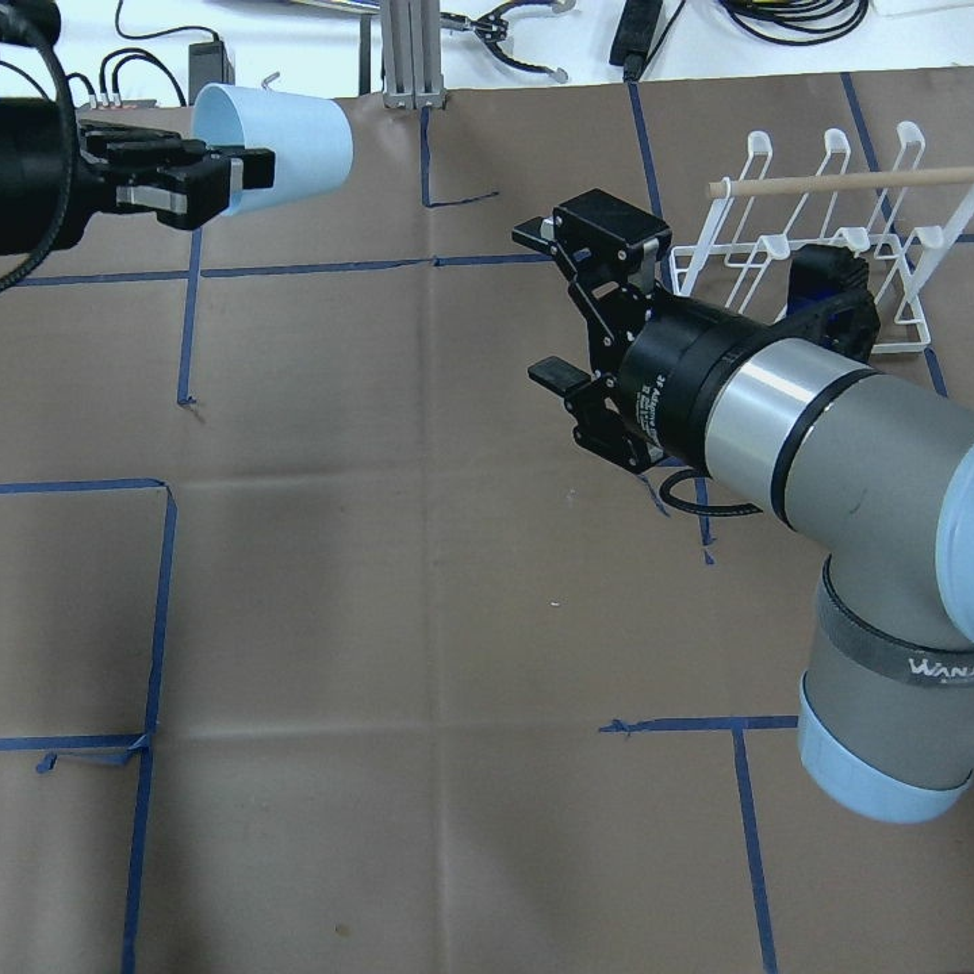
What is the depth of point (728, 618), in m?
0.810
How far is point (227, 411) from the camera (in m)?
0.926
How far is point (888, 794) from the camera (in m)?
0.416
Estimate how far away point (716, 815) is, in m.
0.748
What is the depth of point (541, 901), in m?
0.723
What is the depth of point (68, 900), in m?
0.747
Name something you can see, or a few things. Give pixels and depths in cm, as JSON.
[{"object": "aluminium frame post", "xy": [410, 60], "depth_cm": 100.6}, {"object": "black power strip", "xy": [635, 27], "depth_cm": 119.5}]
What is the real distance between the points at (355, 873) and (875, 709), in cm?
47.4
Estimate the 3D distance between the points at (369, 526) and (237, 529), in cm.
12.3
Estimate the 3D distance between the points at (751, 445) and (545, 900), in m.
0.469
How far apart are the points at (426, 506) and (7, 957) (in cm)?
49.6
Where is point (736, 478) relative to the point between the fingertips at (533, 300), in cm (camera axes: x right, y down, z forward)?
6.9, 10.8, -15.2
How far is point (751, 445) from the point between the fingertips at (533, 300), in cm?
20.5
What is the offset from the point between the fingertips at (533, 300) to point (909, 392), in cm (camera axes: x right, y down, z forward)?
12.1, 7.5, -19.7
